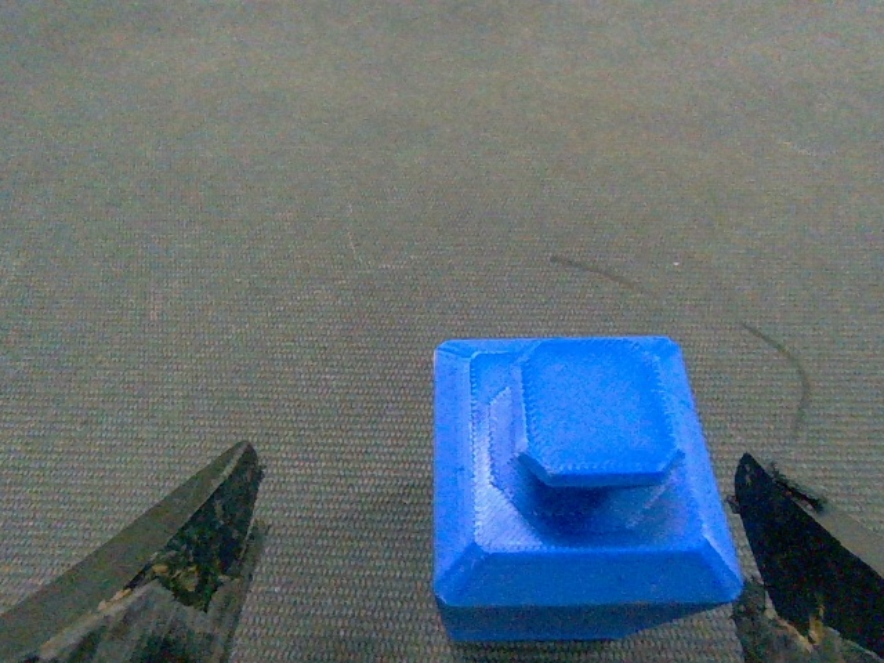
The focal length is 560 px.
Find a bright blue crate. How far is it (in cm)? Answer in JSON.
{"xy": [582, 525], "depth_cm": 7.5}
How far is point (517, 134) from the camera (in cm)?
26.0
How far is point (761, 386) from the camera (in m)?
0.177
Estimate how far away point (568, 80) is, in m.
0.291
